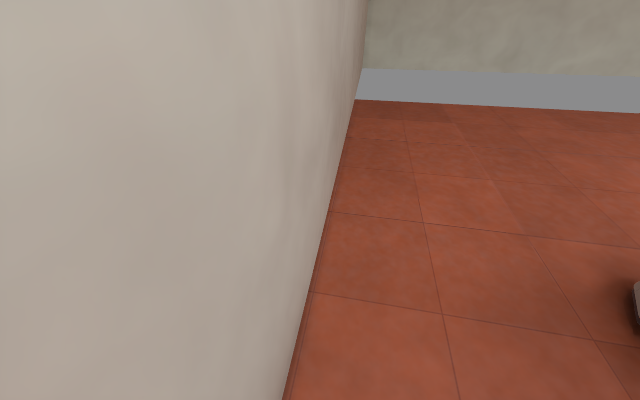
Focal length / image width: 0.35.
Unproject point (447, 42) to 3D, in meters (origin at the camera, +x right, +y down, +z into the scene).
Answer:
(1.891, -2.336, 3.539)

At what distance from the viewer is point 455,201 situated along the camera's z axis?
1.281 metres

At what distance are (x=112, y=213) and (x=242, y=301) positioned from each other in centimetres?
22.8

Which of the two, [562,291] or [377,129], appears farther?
[377,129]

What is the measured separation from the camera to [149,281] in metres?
0.167

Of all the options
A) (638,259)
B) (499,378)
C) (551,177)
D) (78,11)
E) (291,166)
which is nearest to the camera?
(78,11)

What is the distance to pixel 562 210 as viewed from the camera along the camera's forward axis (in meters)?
1.220

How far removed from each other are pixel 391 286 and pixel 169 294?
84.8cm

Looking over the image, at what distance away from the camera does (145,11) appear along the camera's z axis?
0.465ft

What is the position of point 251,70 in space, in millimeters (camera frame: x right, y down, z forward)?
(-79, -150, 276)

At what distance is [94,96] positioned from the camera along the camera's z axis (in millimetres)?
120

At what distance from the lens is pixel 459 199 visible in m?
1.294

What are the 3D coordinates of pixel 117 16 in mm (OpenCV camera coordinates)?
(-107, -97, 127)

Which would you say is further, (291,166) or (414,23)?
(414,23)

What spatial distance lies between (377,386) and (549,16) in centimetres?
483.8

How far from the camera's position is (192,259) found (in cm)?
21.0

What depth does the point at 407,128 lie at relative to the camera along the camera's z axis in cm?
203.4

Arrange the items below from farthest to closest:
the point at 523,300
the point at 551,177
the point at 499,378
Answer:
1. the point at 551,177
2. the point at 523,300
3. the point at 499,378

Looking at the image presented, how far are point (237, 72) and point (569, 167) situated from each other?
2130 millimetres

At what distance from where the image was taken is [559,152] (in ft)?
5.552

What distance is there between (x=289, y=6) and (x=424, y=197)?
1160mm

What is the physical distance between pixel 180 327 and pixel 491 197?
153.2 centimetres

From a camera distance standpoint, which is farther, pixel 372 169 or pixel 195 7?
pixel 372 169
